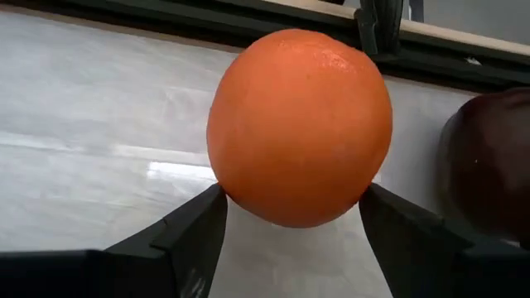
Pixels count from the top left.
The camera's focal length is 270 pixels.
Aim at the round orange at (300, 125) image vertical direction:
up
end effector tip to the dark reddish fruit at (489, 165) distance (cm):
9
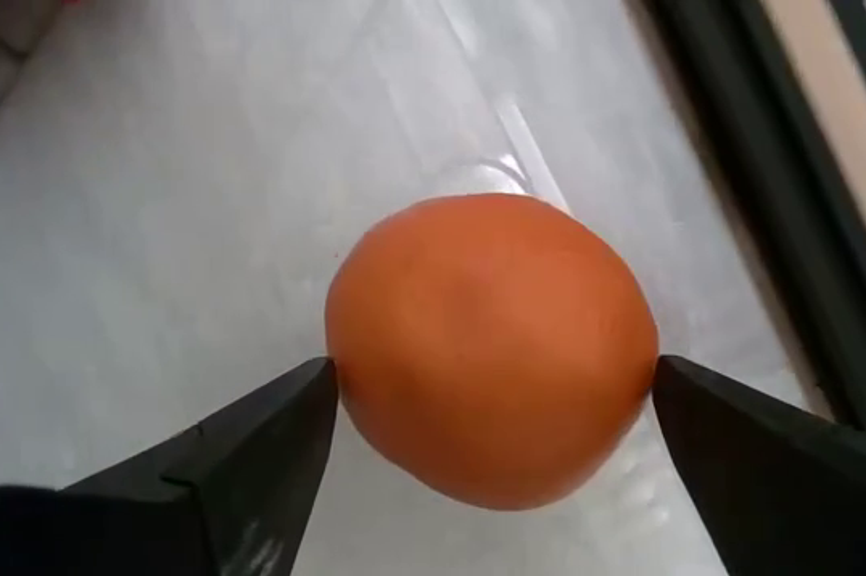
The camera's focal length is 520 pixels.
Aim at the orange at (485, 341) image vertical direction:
up
